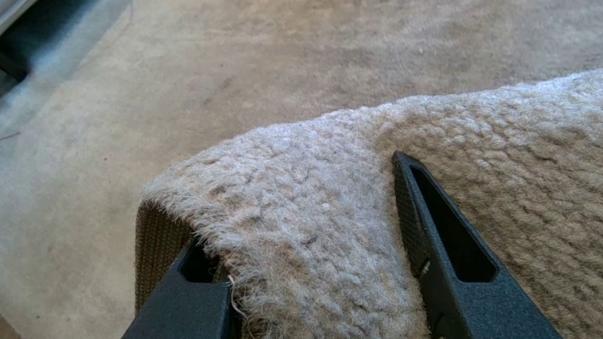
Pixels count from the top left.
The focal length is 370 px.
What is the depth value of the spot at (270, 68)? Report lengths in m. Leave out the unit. 0.798
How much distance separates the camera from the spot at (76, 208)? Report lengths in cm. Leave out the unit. 81.8
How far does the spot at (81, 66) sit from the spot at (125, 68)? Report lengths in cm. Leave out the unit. 27.8
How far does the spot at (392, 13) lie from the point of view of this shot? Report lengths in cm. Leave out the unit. 73.2
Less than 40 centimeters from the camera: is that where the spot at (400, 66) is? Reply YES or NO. NO
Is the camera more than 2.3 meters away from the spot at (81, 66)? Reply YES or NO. NO
